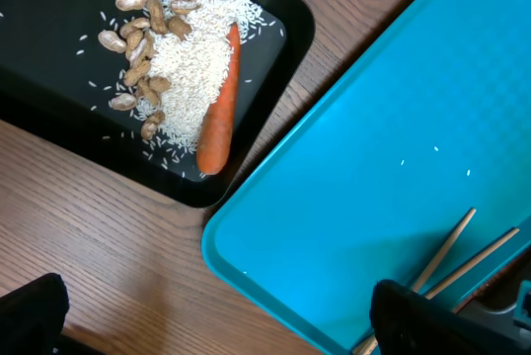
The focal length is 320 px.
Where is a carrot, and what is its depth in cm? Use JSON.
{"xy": [219, 109], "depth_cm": 27.3}
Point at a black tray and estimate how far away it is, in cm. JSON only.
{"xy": [23, 58], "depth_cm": 26.5}
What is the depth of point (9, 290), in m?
0.332
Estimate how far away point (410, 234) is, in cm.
35.7
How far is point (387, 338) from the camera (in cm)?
8.7
